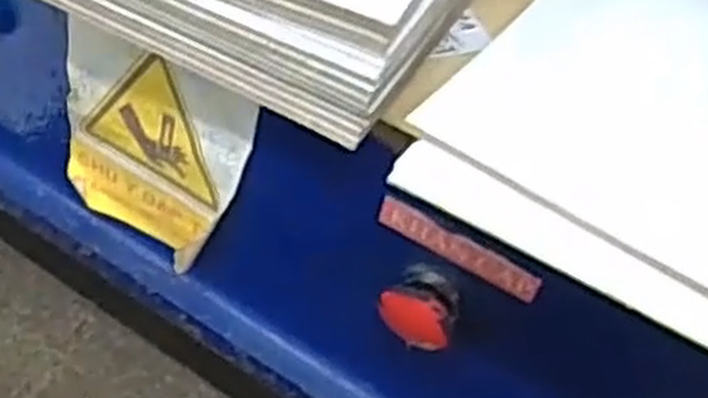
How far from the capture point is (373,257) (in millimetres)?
518

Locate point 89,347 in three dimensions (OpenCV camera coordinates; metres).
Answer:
(-0.199, 0.114, 0.716)

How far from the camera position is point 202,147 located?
52.9cm

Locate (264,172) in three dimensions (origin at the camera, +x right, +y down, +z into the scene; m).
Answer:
(-0.048, -0.014, 0.516)

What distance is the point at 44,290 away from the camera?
0.74m

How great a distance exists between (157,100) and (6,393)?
28.5 centimetres

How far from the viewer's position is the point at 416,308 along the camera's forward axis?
1.586 ft

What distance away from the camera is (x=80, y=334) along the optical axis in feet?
2.37

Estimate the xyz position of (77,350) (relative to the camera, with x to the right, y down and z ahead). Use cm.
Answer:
(-20.7, 11.5, 71.2)

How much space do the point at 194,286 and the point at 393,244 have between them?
0.549 feet

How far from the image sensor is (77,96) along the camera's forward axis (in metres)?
0.56

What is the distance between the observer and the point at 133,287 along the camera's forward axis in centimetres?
62.3

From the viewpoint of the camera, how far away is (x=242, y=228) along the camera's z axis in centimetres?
56.3

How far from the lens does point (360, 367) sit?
58.4cm

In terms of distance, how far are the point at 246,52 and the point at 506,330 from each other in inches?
7.30
